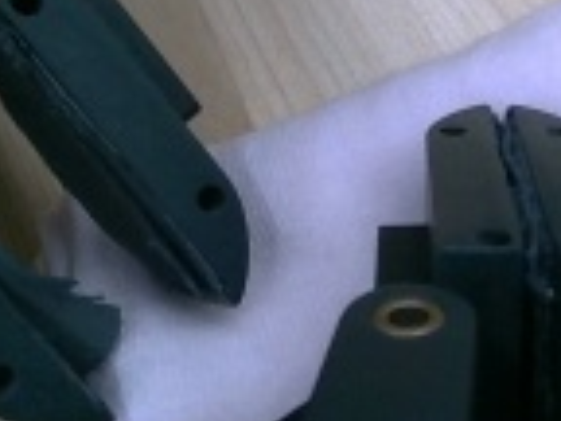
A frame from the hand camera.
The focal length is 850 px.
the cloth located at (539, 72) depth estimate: 10.1 cm
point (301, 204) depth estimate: 10.6 cm
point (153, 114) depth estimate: 9.4 cm
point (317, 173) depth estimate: 10.7 cm
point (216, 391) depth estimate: 9.8 cm
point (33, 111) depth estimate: 9.6 cm
